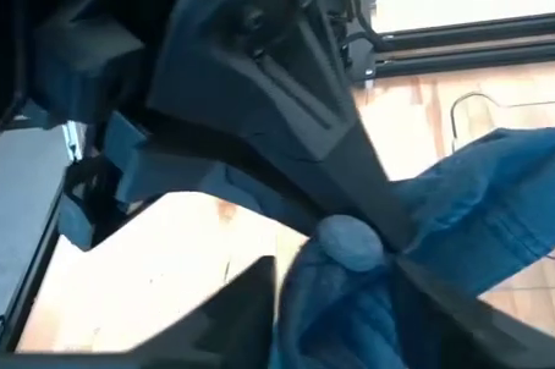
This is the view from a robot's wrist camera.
Question: Of two statements, 'the hat near (506, 194) is left of the centre' and 'the hat near (506, 194) is right of the centre', which is false, the first or the second?
[a] the second
[b] the first
Answer: b

Question: Which sits closer to the frame's left border: the hat near (506, 194) or the button near (349, 240)?
[a] the hat
[b] the button
Answer: b

